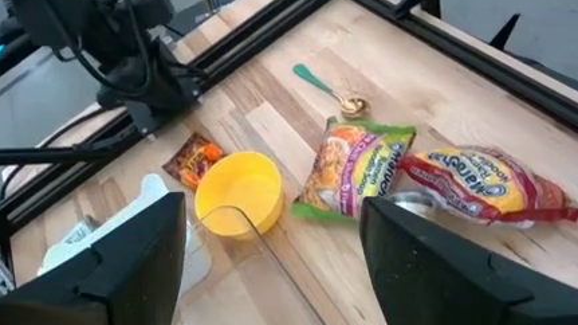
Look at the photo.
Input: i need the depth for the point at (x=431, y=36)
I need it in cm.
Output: 64.3 centimetres
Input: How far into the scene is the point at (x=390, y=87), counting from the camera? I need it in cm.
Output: 62.9 centimetres
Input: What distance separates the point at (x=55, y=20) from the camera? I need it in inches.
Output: 15.4 inches
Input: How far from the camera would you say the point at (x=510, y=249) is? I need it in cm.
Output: 47.7 centimetres
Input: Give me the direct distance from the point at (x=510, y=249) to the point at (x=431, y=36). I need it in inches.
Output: 12.4 inches
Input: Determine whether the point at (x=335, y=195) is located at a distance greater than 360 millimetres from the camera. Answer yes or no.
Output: yes
